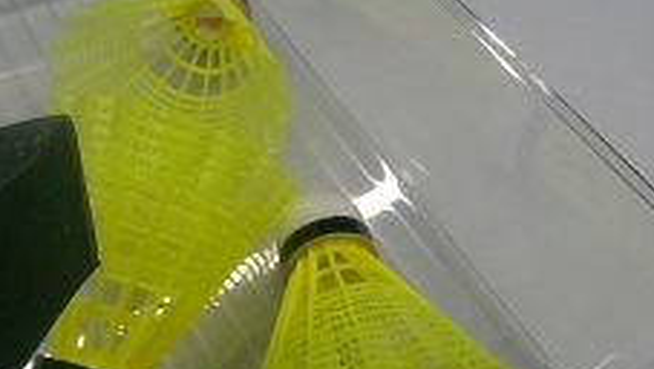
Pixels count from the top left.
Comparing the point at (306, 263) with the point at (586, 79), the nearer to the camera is the point at (306, 263).
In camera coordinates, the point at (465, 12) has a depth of 27 centimetres.
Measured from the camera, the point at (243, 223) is 15 centimetres away.
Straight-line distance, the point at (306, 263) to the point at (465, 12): 16 centimetres.
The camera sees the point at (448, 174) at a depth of 22 centimetres.
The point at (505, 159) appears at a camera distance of 22 centimetres.
